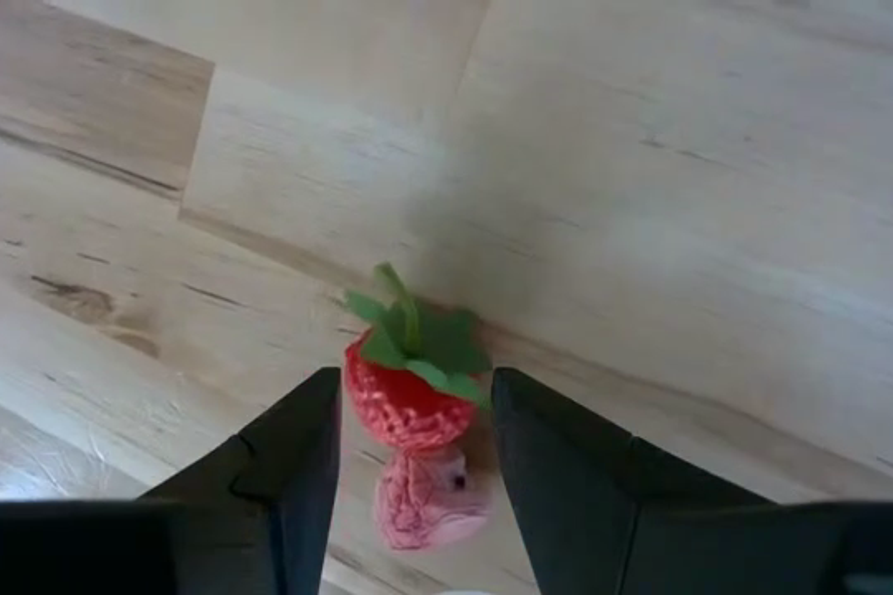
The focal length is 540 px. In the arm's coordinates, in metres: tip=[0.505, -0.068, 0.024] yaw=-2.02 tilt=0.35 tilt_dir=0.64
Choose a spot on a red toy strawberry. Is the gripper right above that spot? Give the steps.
Red toy strawberry: at (415, 357)
Where the gripper would land: (435, 384)
Offset right in the picture ~ -0.005 m
Offset up in the picture ~ 0.004 m
Picture right, in the arm's axes = (cos(yaw), sin(yaw)) = (cos(-2.02), sin(-2.02)) = (-0.434, -0.901)
Picture up, in the arm's axes = (-sin(yaw), cos(yaw)) = (0.901, -0.434)
Move = offset right * picture right + offset up * picture up = -0.005 * (-0.434, -0.901) + 0.004 * (0.901, -0.434) = (0.006, 0.003) m
New position = tip + move = (0.505, -0.068) + (0.006, 0.003) = (0.511, -0.065) m
Distance to move = sqrt(0.006**2 + 0.003**2) = 0.007 m
Lined up (within 0.02 m)? 0.007 < 0.02, so yes
